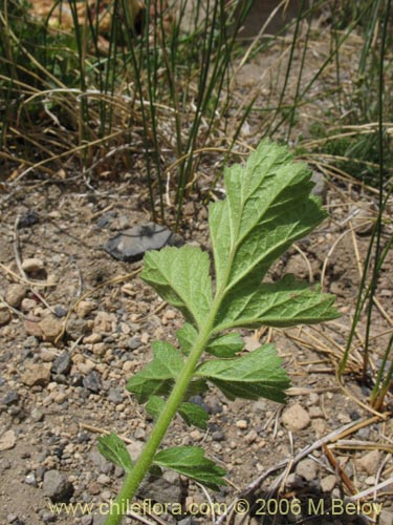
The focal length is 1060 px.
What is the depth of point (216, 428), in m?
0.522
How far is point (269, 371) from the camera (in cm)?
42.9
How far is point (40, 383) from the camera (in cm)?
52.7
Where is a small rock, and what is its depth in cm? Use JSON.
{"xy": [140, 242], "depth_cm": 61.3}
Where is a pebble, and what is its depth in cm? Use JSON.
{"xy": [57, 486], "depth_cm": 48.1}
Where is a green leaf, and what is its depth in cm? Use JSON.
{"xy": [261, 214], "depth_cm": 44.9}
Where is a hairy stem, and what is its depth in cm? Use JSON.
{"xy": [161, 422], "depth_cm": 42.6}
